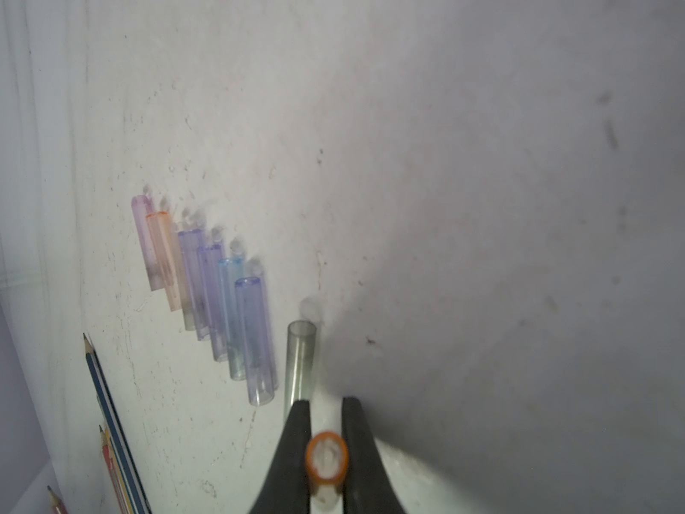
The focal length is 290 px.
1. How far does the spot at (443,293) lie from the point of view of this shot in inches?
roughly 3.0 inches
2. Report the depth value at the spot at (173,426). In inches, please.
roughly 7.2 inches
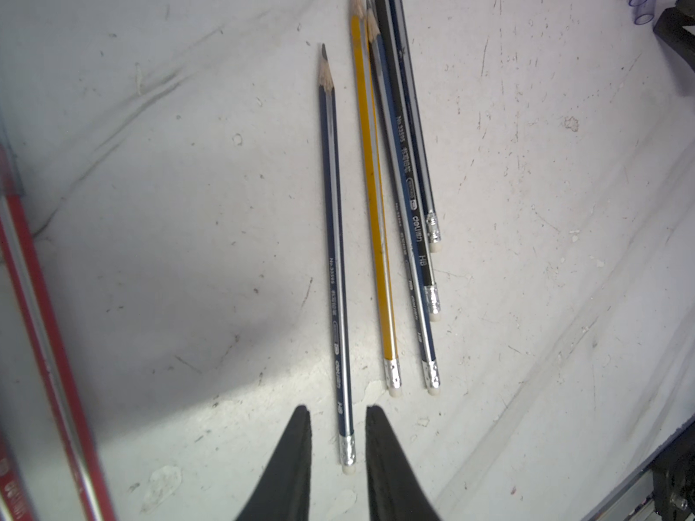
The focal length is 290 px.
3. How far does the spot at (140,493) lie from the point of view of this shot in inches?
roughly 4.5 inches
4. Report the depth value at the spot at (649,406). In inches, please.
roughly 10.4 inches
